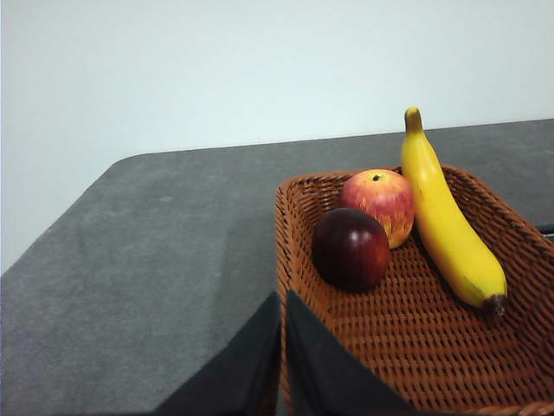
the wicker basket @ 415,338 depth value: 0.28 m
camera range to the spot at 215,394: 0.07 m
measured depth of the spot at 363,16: 0.64 m
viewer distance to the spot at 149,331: 0.32 m
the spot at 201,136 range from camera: 0.72 m
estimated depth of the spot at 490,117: 0.73 m
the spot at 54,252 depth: 0.44 m
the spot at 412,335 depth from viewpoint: 0.29 m
